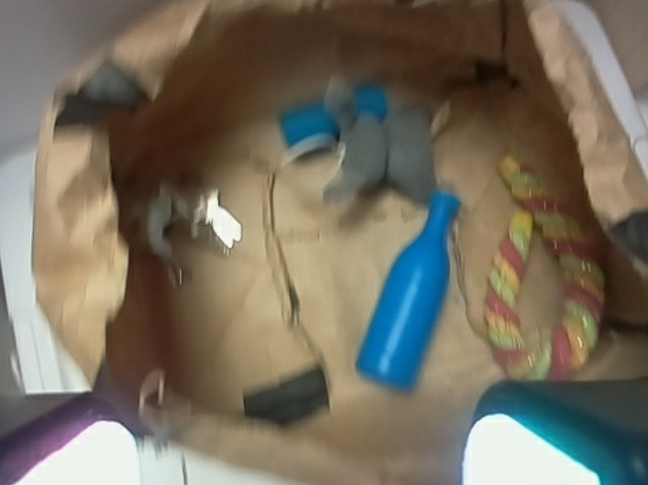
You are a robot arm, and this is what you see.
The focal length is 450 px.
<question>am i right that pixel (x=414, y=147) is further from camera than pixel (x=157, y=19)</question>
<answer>yes</answer>
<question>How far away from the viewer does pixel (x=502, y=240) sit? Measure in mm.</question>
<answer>about 273 millimetres</answer>
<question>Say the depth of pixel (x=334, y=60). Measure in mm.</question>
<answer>about 275 millimetres</answer>
